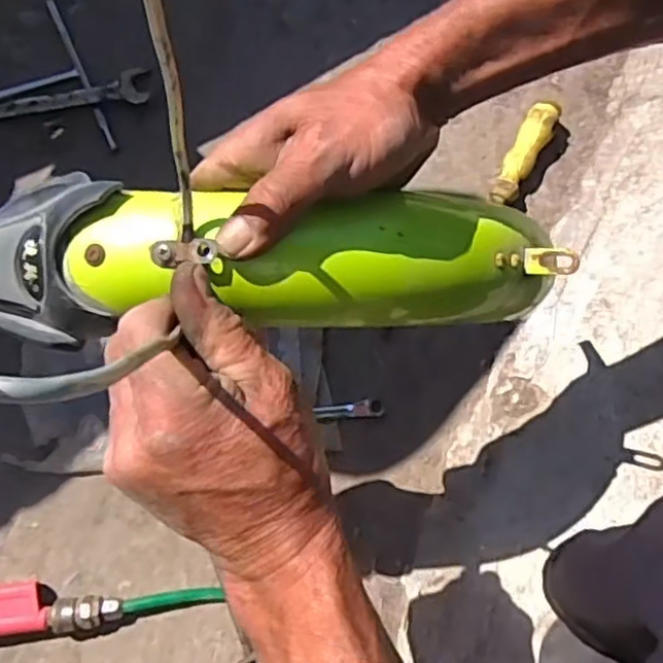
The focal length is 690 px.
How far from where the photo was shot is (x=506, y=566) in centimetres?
55.2

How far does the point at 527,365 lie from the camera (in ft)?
1.971

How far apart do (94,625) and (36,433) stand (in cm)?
15.5

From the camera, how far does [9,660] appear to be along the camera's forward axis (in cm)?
56.5

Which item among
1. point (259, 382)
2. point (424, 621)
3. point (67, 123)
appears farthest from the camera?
point (67, 123)

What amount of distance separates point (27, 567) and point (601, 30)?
0.561 meters

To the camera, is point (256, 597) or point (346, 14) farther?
point (346, 14)

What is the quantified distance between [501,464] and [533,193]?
0.254 meters

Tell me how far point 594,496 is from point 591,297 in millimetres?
164

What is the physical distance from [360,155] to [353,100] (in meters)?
0.027

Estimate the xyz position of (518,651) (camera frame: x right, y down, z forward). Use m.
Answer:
(0.132, 0.225, 0.536)

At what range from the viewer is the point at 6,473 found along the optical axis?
0.579 metres

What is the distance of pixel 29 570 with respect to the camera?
57.3cm

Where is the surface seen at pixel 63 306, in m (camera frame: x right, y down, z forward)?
(-0.129, -0.013, 0.324)

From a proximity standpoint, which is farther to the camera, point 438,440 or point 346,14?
point 346,14

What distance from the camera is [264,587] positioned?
0.957ft

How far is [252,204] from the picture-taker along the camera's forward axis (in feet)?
0.963

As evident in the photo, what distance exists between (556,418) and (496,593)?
0.140 metres

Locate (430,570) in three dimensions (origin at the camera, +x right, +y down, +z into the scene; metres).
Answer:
(0.076, 0.183, 0.571)

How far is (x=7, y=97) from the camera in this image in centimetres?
62.8

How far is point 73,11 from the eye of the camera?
0.668 m

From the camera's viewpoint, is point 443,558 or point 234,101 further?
point 234,101

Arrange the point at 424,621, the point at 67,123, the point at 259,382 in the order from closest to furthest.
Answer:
1. the point at 259,382
2. the point at 424,621
3. the point at 67,123
